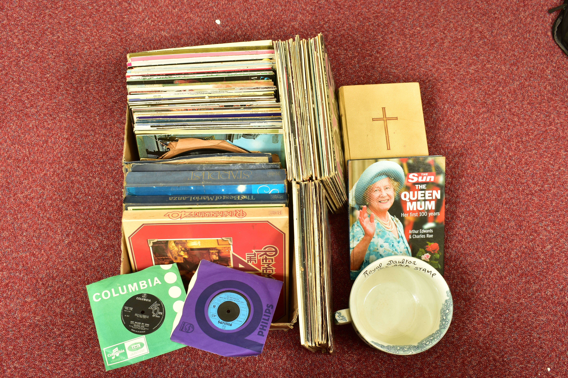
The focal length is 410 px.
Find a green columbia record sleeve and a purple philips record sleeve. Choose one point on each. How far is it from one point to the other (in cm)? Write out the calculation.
Green columbia record sleeve: pixel (137, 314), depth ≈ 79.3 cm
Purple philips record sleeve: pixel (204, 298), depth ≈ 79.4 cm
Gap in the image plane ≈ 13.5 cm
Depth gap = 79.4 - 79.3 = 0.1 cm
Distance = √(gap in the image plane² + depth gap²) = √(13.5² + 0.1²) = 13.5 cm
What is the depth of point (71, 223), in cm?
96.6
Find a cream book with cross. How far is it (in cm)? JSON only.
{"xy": [382, 121], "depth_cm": 94.1}
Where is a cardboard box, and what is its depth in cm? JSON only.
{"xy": [125, 260], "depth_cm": 81.5}
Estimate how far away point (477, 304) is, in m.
0.94
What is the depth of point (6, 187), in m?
0.98
